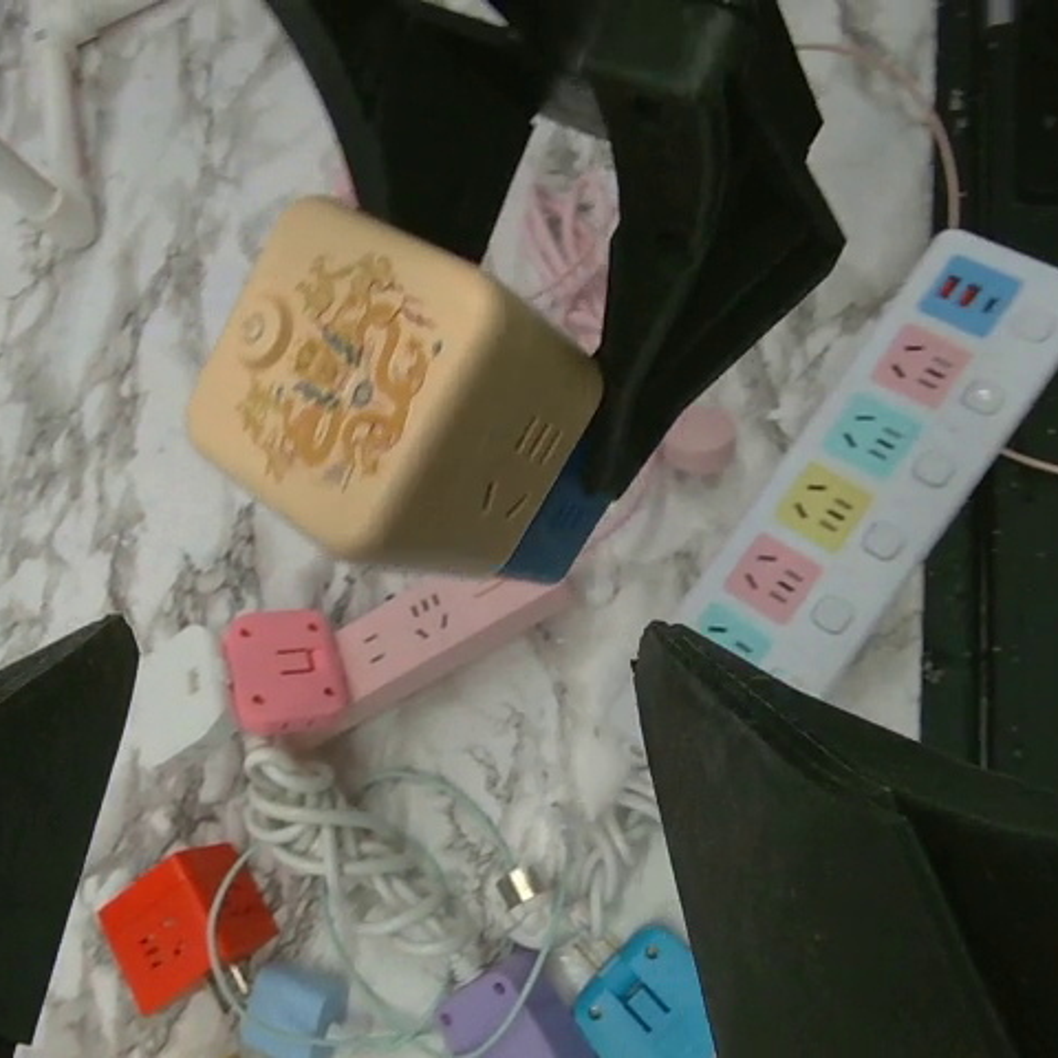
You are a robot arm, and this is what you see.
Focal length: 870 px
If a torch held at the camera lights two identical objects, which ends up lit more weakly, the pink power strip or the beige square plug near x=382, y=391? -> The pink power strip.
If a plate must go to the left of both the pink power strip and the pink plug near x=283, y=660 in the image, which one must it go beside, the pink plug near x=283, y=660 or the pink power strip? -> The pink plug.
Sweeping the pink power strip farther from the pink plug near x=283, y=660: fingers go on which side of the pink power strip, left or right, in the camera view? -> Left.
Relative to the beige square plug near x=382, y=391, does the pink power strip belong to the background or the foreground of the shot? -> The background.
